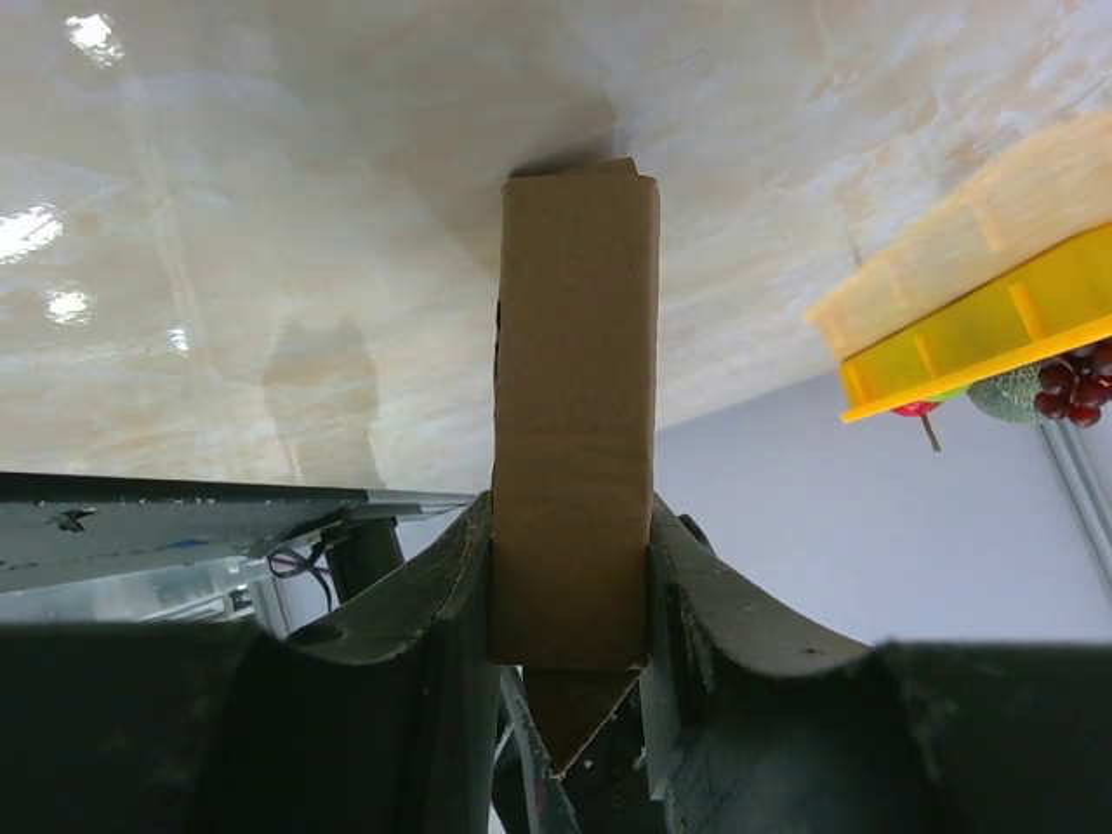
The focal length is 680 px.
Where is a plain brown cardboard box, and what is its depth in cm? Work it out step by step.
Location: (581, 230)
Edges: (568, 667), (580, 170)
Span in pixels = sqrt((580 - 568)**2 + (667 - 170)**2) = 497 px
True span ~ 8.6 cm
Depth = focal length * true span / span in pixels = 680 * 8.6 / 497 = 11.8 cm
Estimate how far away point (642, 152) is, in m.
0.127
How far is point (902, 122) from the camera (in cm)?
15.3
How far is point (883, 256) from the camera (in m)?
0.286
